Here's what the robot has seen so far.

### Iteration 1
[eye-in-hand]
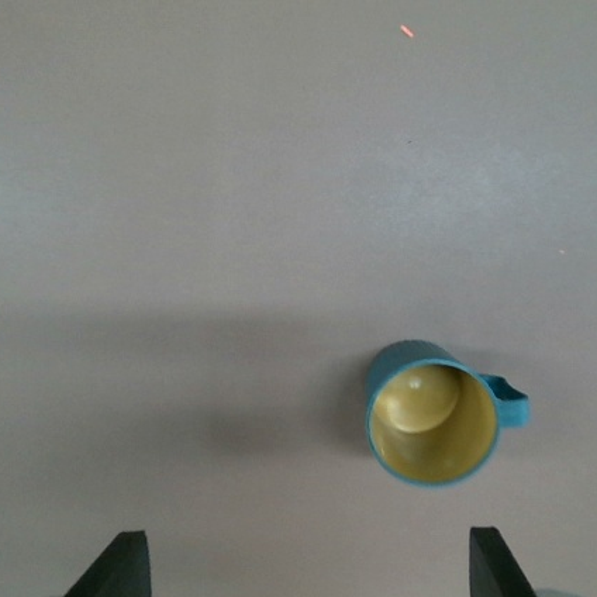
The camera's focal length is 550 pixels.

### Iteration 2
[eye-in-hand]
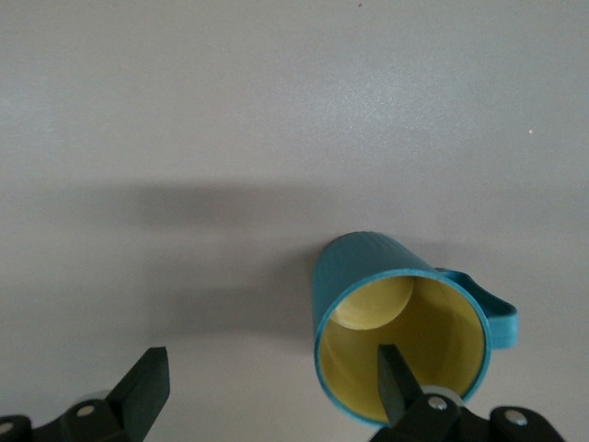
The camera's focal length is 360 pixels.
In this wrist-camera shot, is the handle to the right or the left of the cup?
right

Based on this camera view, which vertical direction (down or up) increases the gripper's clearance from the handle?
down

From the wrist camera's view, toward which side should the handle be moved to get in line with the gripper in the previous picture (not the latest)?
left

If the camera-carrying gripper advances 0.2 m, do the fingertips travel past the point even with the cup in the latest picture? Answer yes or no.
Yes.

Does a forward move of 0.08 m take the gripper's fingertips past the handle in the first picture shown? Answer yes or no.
No.

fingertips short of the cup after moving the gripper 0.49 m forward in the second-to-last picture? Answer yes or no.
No.

